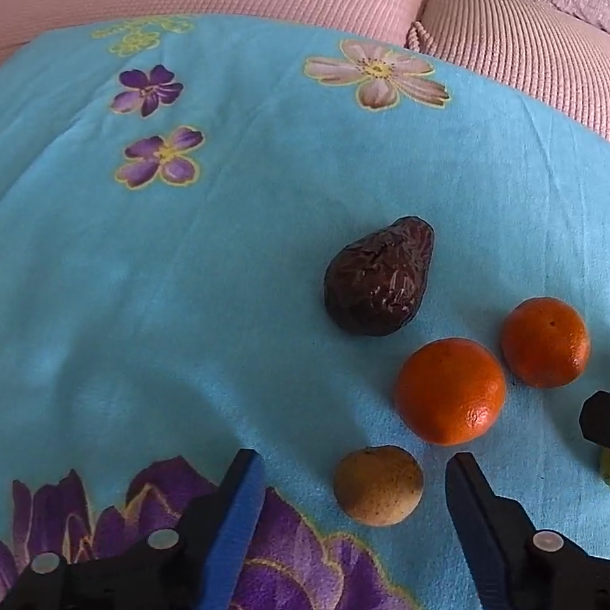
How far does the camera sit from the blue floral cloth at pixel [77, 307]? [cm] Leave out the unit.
13
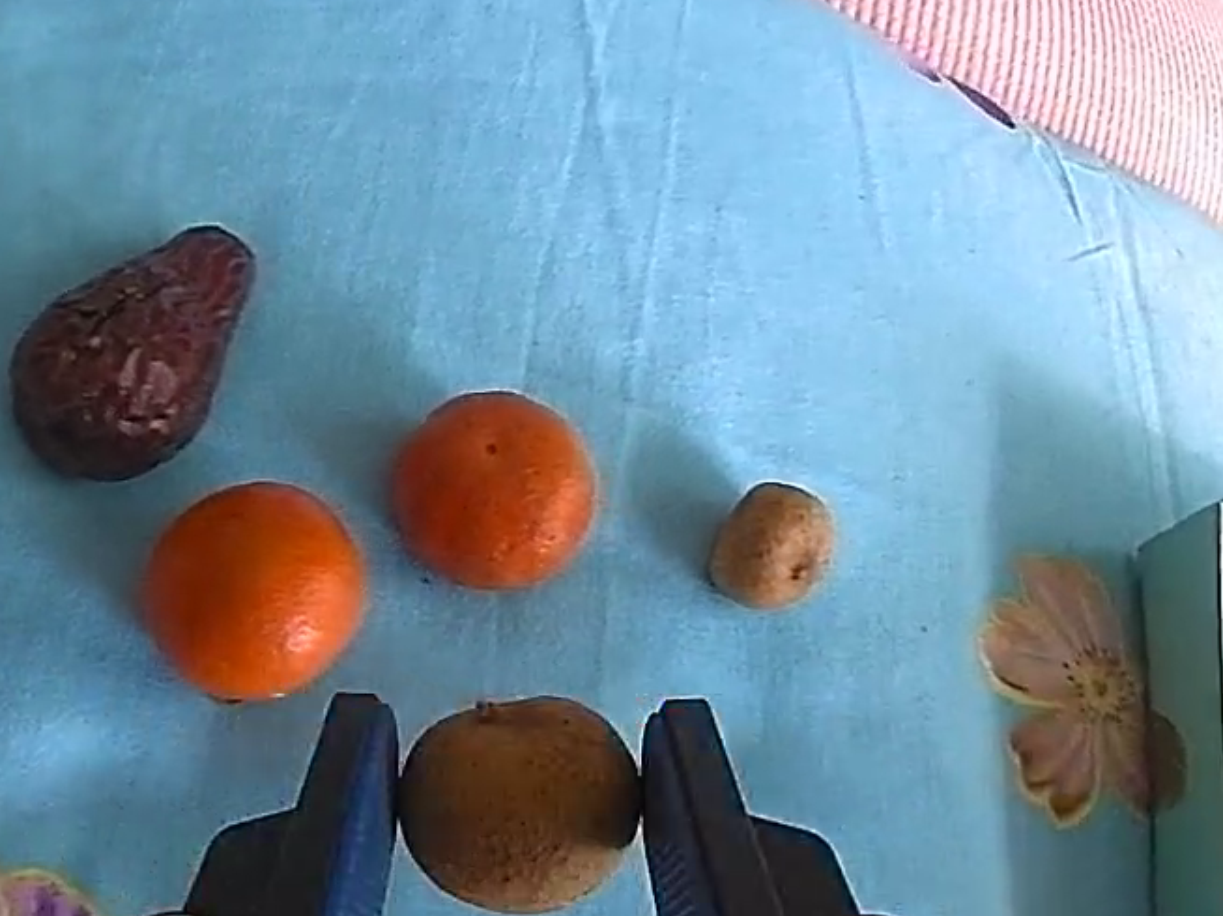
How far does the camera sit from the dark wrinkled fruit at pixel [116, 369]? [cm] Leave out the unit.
18
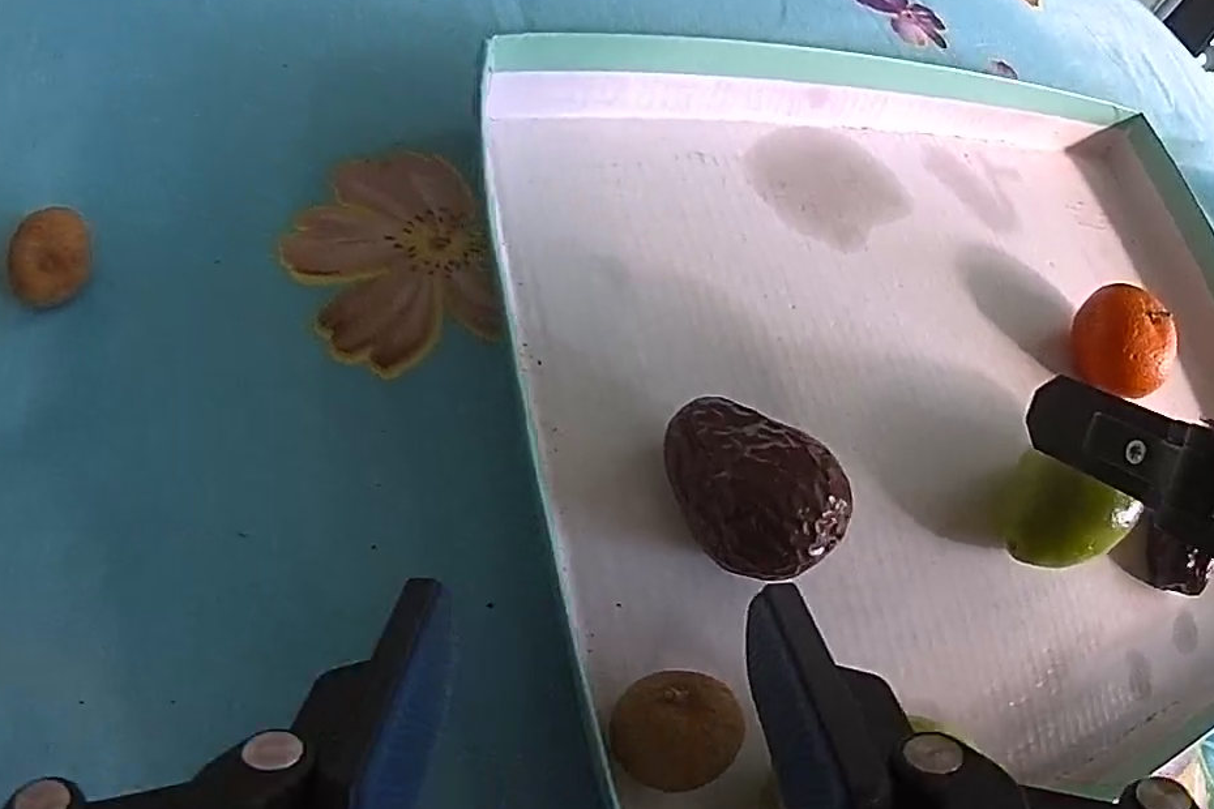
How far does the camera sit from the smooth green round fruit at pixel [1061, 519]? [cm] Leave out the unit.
18
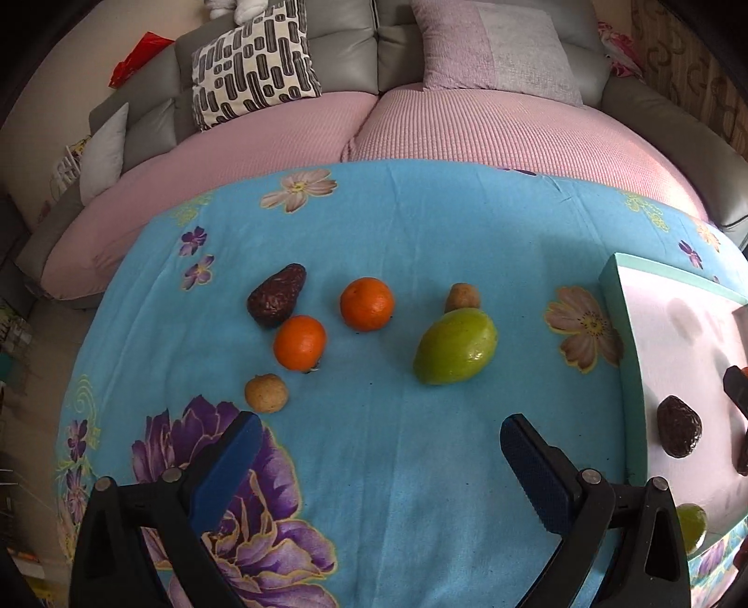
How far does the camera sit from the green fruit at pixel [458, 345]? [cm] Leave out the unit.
15
